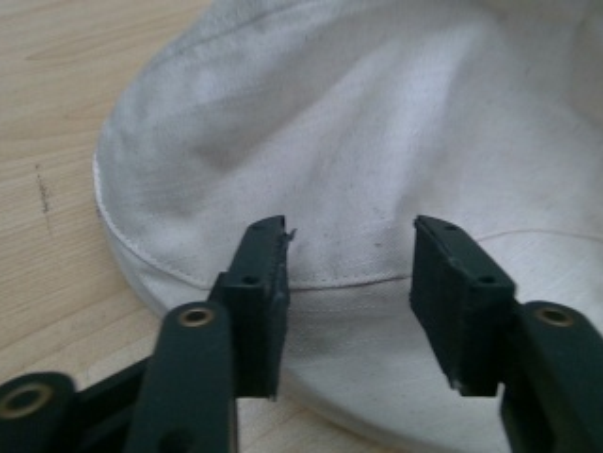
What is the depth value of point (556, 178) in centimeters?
16.3 centimetres
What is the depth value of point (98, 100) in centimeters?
21.6 centimetres
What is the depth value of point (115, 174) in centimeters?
14.8 centimetres
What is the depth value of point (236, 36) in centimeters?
13.5 centimetres
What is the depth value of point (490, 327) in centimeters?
7.2 centimetres
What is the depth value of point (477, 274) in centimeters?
7.4 centimetres
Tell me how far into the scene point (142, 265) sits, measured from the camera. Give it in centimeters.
14.9 centimetres
